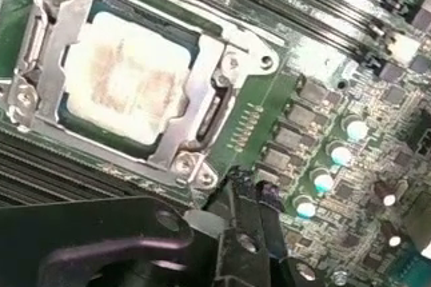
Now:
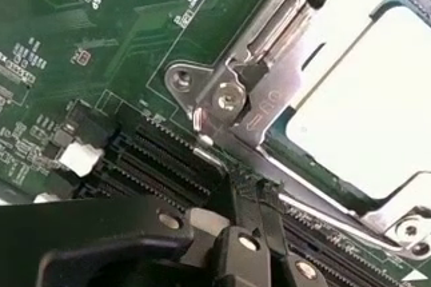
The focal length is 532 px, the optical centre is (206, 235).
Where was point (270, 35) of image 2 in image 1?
[34, 48]
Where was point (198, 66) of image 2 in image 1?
[4, 80]
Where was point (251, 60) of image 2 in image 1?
[29, 67]
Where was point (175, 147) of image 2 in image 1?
[8, 139]
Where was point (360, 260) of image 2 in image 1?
[170, 198]
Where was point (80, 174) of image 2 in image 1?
out of view
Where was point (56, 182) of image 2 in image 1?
out of view
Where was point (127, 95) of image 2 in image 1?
out of view
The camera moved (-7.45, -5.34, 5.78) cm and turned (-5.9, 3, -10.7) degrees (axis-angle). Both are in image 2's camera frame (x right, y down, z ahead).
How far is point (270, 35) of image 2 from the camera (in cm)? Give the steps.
Same point in image 1: (34, 48)
Lens distortion: small
Without the rotation = (34, 48) rotated by (5.9, -3, 10.7) degrees = (40, -54)
Shift in x = 40 - 270 = -230 px
Pixels from centre = 40 - 206 = -166 px
Depth = (focal length * move right - pixels from centre * move ahead) / shift = (532 * (-7.45) - (-166) * 5.78) / (-230) = (-3963.4 - (-959.48)) / (-230) = -3003.92 / (-230) = 13.1 cm
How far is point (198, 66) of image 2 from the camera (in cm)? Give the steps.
Same point in image 1: (4, 80)
Lens distortion: small
Without the rotation = (4, 80) rotated by (5.9, -3, 10.7) degrees = (3, -26)
Shift in x = 3 - 198 = -195 px
Pixels from centre = 3 - 206 = -203 px
Depth = (focal length * move right - pixels from centre * move ahead) / shift = (532 * (-7.45) - (-203) * 5.78) / (-195) = (-3963.4 - (-1173.34)) / (-195) = -2790.06 / (-195) = 14.3 cm
